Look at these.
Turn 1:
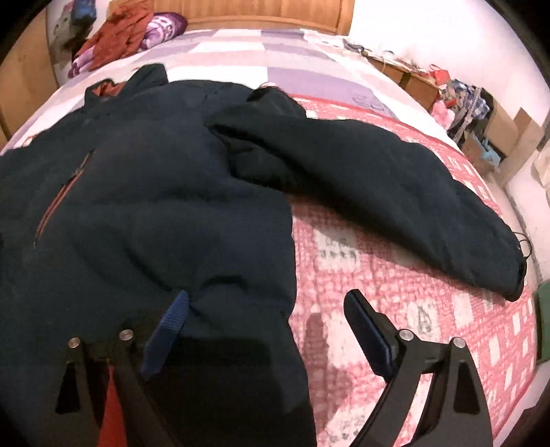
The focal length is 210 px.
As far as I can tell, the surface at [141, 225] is 11.2 centimeters from the camera.
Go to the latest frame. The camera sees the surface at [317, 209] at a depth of 18.4 centimeters.
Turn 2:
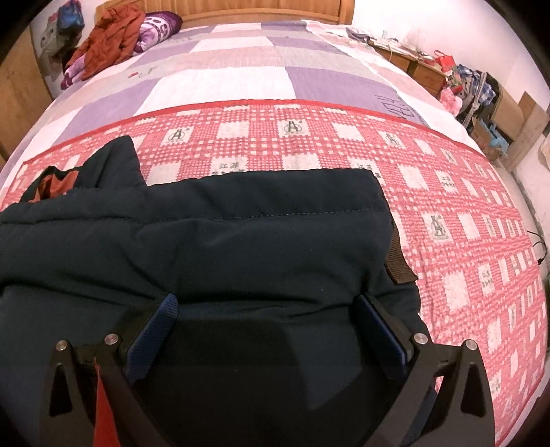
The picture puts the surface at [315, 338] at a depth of 10.6 centimeters.
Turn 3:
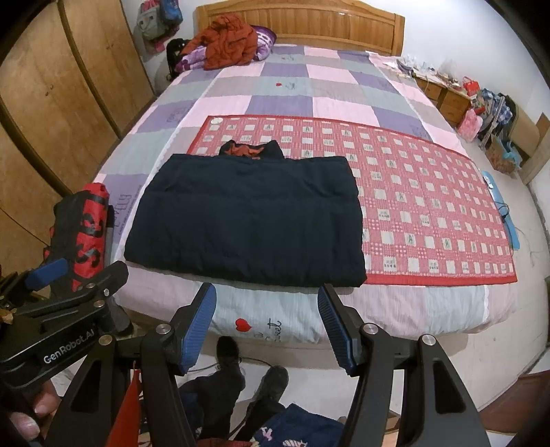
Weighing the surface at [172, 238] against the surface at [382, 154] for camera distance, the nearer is the surface at [172, 238].
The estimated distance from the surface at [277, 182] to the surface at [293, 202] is 7.2 centimeters.
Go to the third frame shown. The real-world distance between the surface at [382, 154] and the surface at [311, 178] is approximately 36.6 centimeters.
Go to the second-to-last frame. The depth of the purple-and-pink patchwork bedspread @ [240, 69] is 38.7 centimeters.
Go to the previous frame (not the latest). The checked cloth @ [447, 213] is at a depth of 20.2 centimeters.
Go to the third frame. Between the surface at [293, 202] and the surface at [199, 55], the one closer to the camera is the surface at [293, 202].
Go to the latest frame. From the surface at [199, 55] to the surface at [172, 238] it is 160.9 centimeters.
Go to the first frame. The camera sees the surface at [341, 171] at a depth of 14.5 centimeters.
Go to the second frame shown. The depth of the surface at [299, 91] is 32.4 centimeters.
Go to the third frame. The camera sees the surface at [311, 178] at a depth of 55.8 centimeters.
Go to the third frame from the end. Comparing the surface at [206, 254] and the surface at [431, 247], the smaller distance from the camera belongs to the surface at [206, 254].
